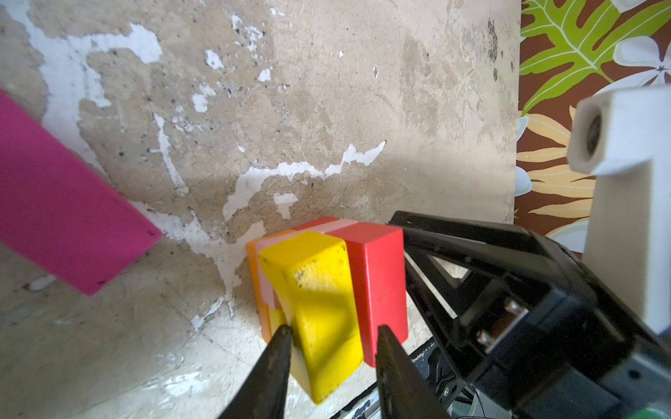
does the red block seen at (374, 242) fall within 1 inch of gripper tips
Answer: No.
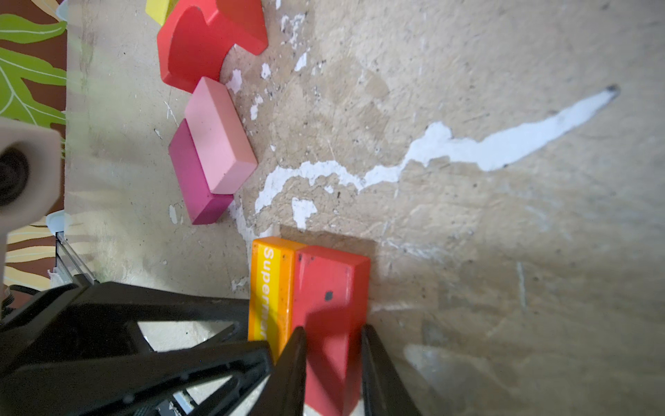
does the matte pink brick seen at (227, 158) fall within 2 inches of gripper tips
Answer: No.
